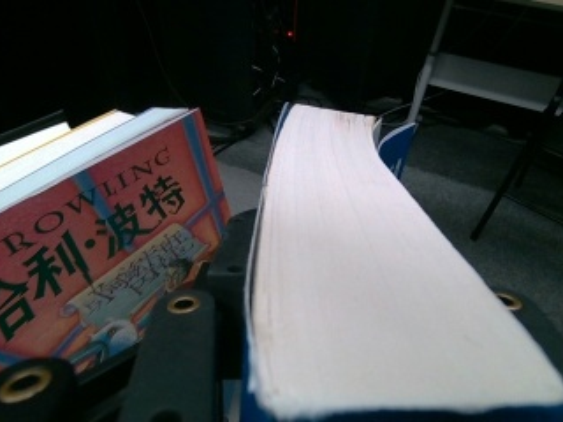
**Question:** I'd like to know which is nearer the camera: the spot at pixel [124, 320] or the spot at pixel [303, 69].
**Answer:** the spot at pixel [124, 320]

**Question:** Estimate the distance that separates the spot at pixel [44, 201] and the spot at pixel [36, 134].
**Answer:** ~79 millimetres

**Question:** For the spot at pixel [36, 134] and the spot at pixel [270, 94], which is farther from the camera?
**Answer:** the spot at pixel [270, 94]

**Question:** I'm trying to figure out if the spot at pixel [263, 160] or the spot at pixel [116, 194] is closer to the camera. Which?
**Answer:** the spot at pixel [116, 194]

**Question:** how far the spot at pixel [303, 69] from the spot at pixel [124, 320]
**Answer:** ~1892 millimetres

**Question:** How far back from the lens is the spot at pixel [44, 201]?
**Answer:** ~163 millimetres

